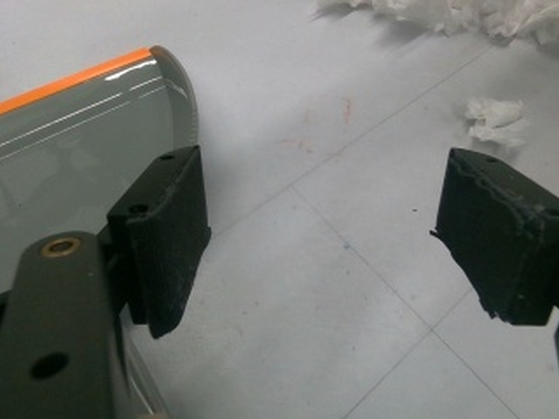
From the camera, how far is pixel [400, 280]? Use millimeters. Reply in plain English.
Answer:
The camera sees pixel [400, 280] at a depth of 166 millimeters.
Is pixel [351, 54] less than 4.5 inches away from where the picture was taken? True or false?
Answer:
False.
